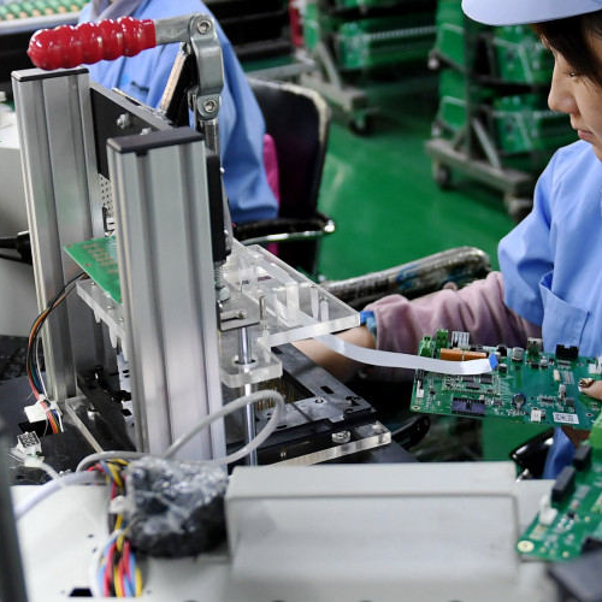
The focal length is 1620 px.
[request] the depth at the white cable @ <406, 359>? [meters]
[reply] 1.51 meters
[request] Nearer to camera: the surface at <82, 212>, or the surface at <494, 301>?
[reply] The surface at <82, 212>
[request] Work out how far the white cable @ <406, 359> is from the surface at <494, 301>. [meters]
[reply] 0.49 meters
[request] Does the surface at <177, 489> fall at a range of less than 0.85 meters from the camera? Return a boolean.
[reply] False
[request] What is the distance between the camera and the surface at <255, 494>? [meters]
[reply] 1.26 meters
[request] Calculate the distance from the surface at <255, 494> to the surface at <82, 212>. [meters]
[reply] 0.43 meters
